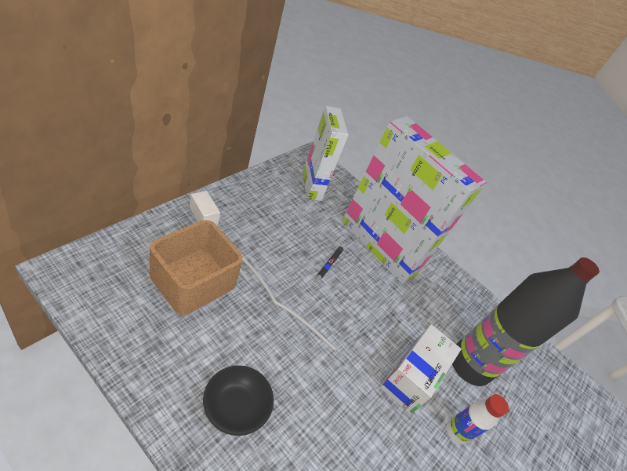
[request] For this image, determine the depth of the bin at pixel (x=193, y=264). In cm, please. Roughly is fine. Number only.
[reply] 82
[request] For this image, determine the depth of the bottle at pixel (x=476, y=418). In cm, please. Roughly is fine. Number only.
[reply] 68
[request] For this image, determine the depth of the box at pixel (x=204, y=207). In cm, please. Roughly is fine. Number only.
[reply] 86
[request] For this image, determine the depth of the marker at pixel (x=329, y=264). In cm, please. Roughly is fine. Number only.
[reply] 89
